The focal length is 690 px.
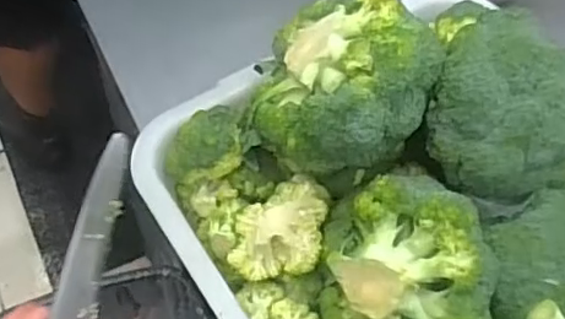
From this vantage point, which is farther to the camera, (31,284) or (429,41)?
(31,284)

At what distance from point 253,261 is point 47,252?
117.2 cm

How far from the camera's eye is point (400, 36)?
37.8 centimetres

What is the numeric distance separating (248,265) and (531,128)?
0.178 m

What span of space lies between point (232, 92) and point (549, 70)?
0.648 feet

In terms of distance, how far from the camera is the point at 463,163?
40.9 centimetres

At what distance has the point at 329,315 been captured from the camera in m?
0.415

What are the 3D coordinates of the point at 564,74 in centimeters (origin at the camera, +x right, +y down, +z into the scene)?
(16.3, -4.9, 40.3)

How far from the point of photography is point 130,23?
683mm

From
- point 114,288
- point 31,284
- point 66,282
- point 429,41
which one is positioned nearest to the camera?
point 66,282

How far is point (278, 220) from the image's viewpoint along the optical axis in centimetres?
39.8

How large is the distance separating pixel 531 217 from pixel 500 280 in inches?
1.74

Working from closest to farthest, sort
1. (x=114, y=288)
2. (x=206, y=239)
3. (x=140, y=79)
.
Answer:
(x=206, y=239) → (x=140, y=79) → (x=114, y=288)

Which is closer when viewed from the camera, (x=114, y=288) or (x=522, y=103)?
(x=522, y=103)

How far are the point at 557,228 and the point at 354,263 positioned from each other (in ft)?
0.395

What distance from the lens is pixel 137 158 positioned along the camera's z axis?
0.429m

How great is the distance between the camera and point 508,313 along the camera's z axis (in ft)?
1.311

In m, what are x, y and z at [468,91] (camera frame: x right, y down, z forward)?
(0.103, -0.038, 0.387)

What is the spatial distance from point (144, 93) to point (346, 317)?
1.051ft

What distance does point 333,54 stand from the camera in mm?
386

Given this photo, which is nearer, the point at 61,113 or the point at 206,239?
the point at 206,239

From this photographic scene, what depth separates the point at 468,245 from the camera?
0.370 meters

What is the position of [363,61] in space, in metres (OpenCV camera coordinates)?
(0.043, -0.052, 0.373)
